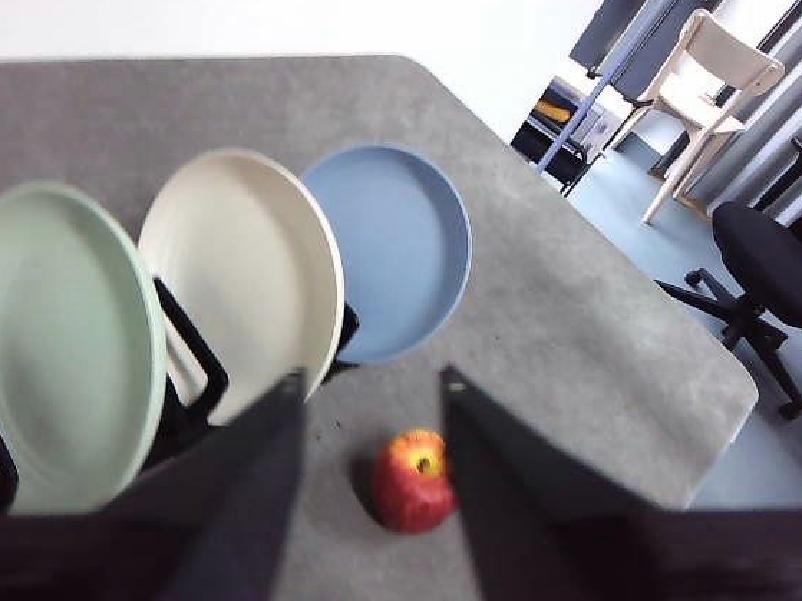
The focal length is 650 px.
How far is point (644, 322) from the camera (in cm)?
87.7
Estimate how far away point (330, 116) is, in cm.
91.1
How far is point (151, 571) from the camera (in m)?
0.06
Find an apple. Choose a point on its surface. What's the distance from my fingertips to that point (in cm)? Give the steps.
Where the fingertips would meet: pixel (373, 389), depth ≈ 13.3 cm
Apple: pixel (412, 481), depth ≈ 48.8 cm
Ahead = object depth - fingertip depth = 48.8 - 13.3 = 35.5 cm
Right of the fingertips ≈ 2.9 cm
Down from the fingertips ≈ 14.0 cm
Distance = sqrt(ahead^2 + right^2 + down^2) = sqrt(35.5^2 + 2.9^2 + 14.0^2) = 38.3 cm
